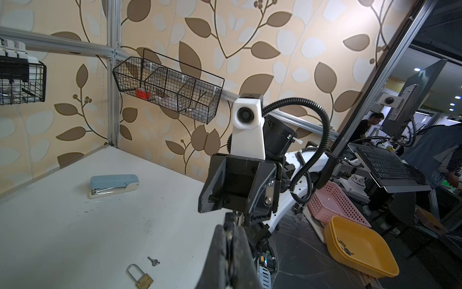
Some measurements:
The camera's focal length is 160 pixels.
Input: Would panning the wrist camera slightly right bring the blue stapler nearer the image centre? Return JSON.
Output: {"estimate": "no"}
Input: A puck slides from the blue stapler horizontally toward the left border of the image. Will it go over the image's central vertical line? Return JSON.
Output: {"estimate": "no"}
